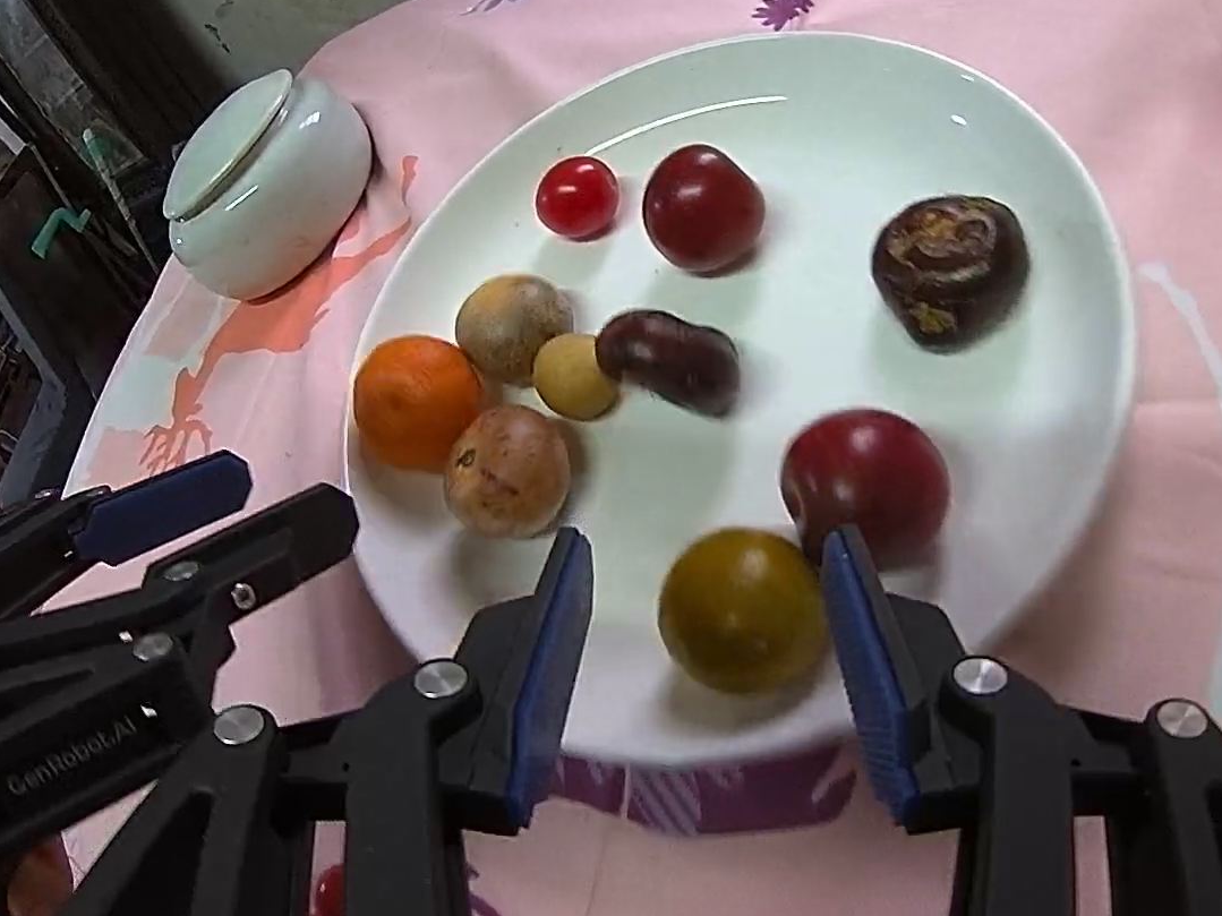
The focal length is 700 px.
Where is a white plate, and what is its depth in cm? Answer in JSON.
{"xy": [835, 108], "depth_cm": 24.4}
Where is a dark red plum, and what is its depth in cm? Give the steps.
Position in the image: (869, 487)
Endpoints: (781, 479), (950, 494)
Apparent span = √((950 - 781)² + (494 - 479)²) = 170 px
Real span ≈ 3.9 cm
Depth = focal length × real span / apparent span = 700 × 3.9 / 170 = 16.1 cm
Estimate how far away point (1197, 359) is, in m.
0.169
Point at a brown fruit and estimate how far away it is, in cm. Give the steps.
Position in the image: (509, 472)
Endpoints: (488, 537), (530, 409)
Apparent span = √((530 - 488)² + (537 - 409)²) = 135 px
Real span ≈ 3.9 cm
Depth = focal length × real span / apparent span = 700 × 3.9 / 135 = 20.2 cm
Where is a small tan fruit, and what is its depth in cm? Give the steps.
Position in the image: (577, 376)
Endpoints: (551, 340), (595, 420)
Apparent span = √((595 - 551)² + (420 - 340)²) = 91 px
Real span ≈ 2.8 cm
Depth = focal length × real span / apparent span = 700 × 2.8 / 91 = 21.5 cm
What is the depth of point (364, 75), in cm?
42.7
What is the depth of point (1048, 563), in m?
0.132
